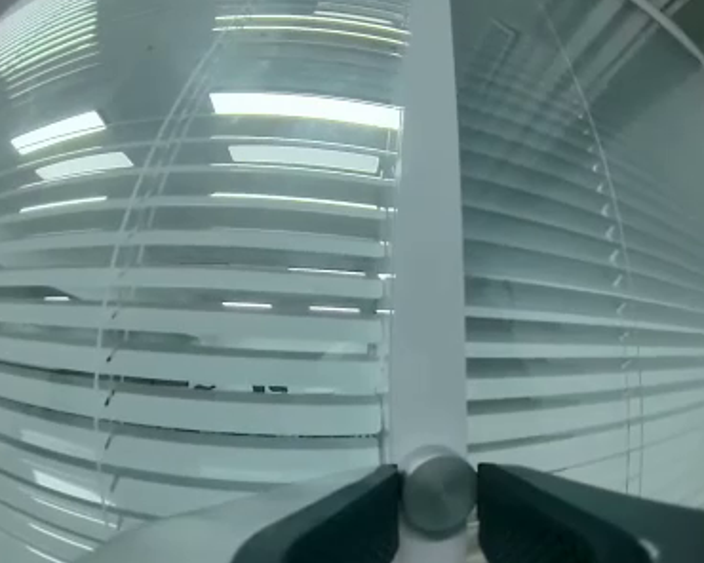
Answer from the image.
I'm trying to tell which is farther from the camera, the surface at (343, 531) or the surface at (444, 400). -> The surface at (444, 400).
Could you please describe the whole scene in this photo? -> The camera faces glass panes with pale horizontal blinds on either side of a white upright post, and bright lights are reflected in the glass. At the bottom, two dark gripper fingers sit on either side of a round grey object in front of the post. The whole picture has a cool, greenish-grey tint.
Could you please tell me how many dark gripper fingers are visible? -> Two
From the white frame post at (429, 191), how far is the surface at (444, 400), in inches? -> 3.5 in.
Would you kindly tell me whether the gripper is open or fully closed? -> Partly open, around a round grey object
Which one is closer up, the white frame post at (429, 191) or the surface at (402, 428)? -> The surface at (402, 428).
